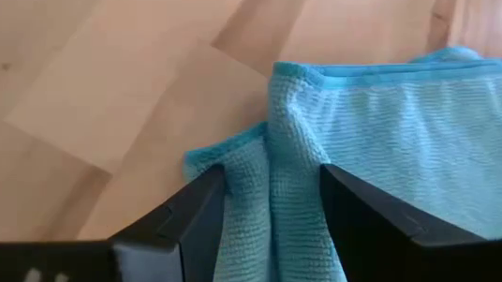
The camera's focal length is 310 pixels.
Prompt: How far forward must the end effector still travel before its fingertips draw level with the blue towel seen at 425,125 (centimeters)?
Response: Ignoring sideways offset, the blue towel seen at 425,125 is ahead of the fingertips along the tool axis by 4.3 centimeters.

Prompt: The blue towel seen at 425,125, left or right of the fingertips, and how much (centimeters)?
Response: The lateral offset of the blue towel seen at 425,125 from the gripper fingertips is 7.7 centimeters to the right.

